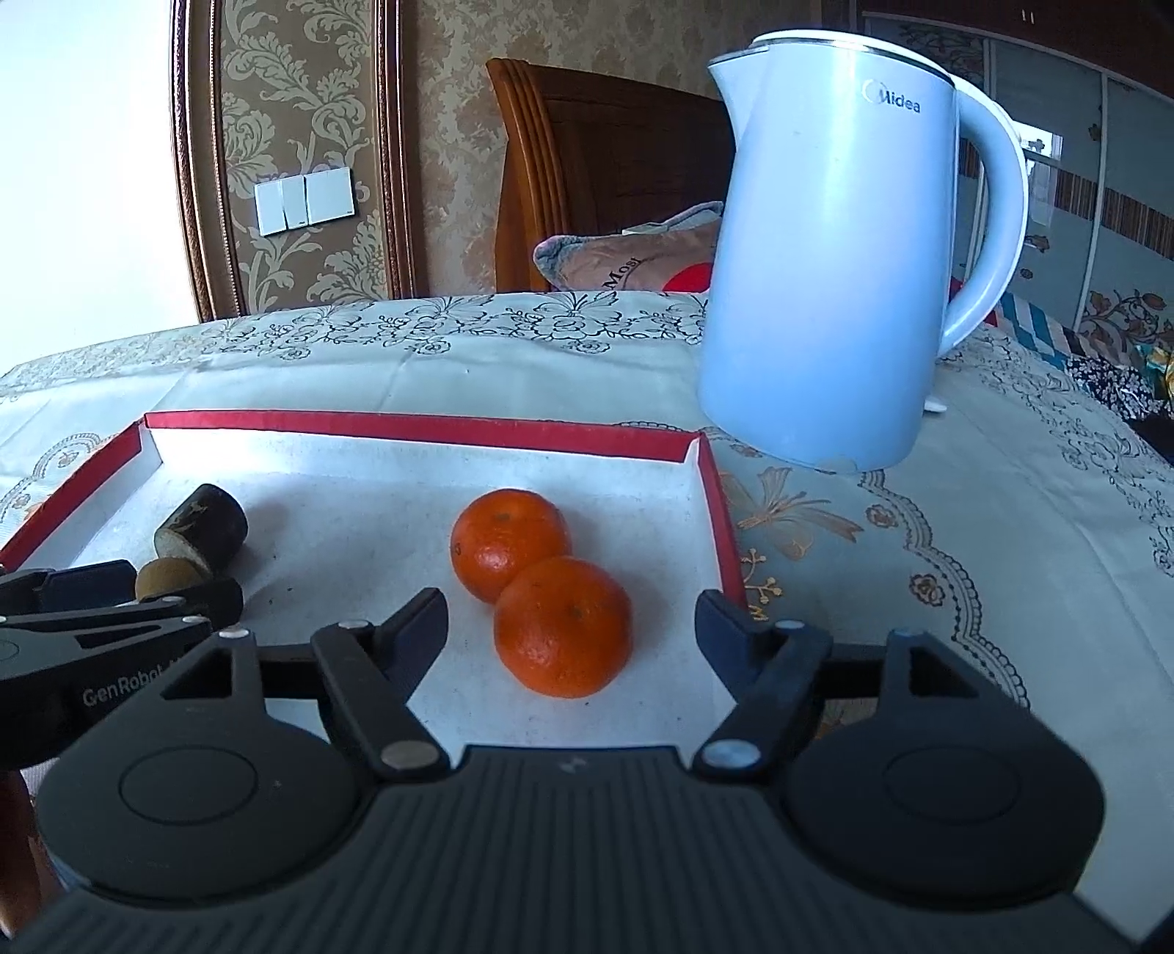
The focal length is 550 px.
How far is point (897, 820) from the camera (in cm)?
4.0
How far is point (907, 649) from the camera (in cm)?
7.5
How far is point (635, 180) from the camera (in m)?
1.211
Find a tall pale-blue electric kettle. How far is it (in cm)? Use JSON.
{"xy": [829, 319], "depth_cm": 25.1}
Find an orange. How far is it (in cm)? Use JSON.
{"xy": [564, 617], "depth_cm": 15.2}
